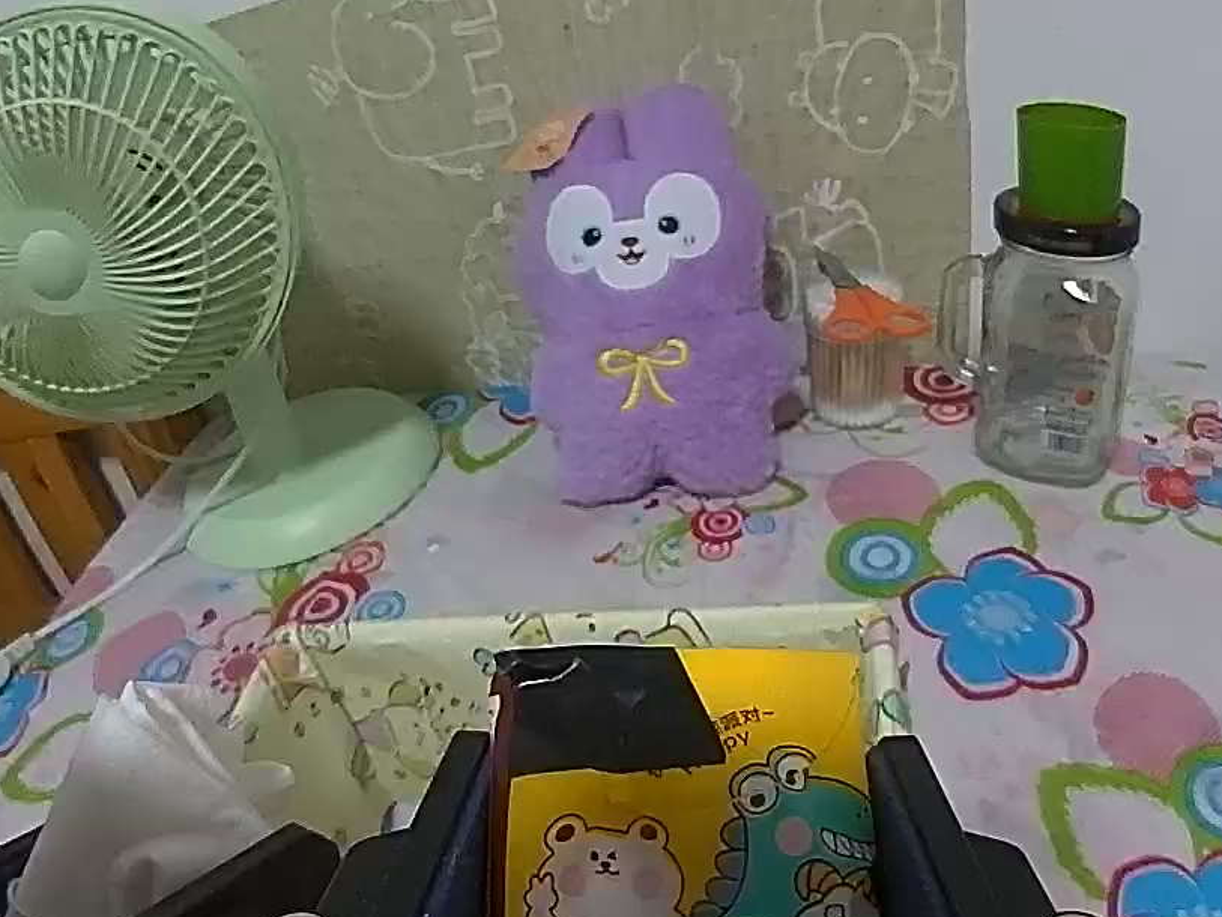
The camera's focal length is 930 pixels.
**how wide would u say the purple plush bunny at (x=662, y=367) is**
0.118 m

**Need the closer of the purple plush bunny at (x=662, y=367) and the green desk fan at (x=93, y=197) to the camera.**
the green desk fan

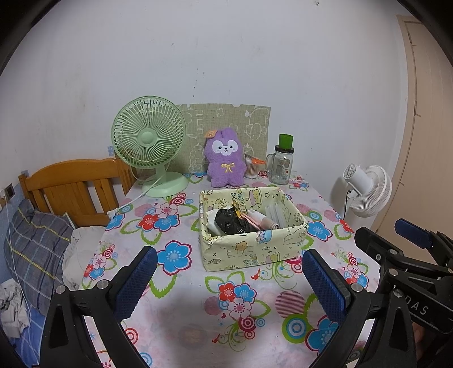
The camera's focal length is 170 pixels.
**how wide would u say the purple plush toy at (x=224, y=152) is**
0.128 m

**Need the closer of the yellow box at (x=228, y=252) and the purple plush toy at (x=224, y=152) to the camera.**
the yellow box

